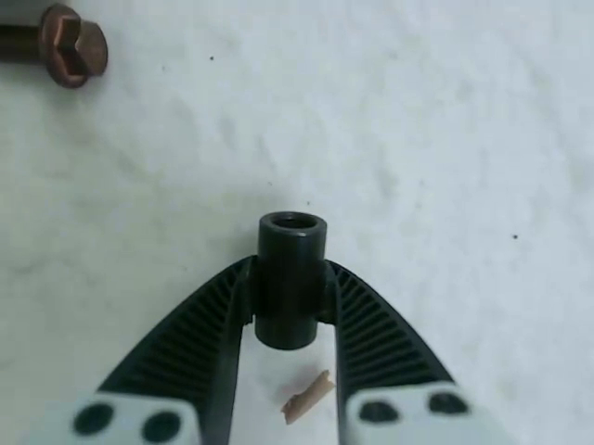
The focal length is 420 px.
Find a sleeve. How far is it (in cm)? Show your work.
Location: (290, 288)
Edges: (290, 211), (290, 349)
Apparent span = 349 - 211 = 138 px
Real span ≈ 3.9 cm
Distance from the camera = focal length * real span / apparent span = 420 * 3.9 / 138 = 11.9 cm
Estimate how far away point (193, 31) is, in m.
0.127
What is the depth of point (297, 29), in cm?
12.7
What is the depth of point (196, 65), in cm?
12.8
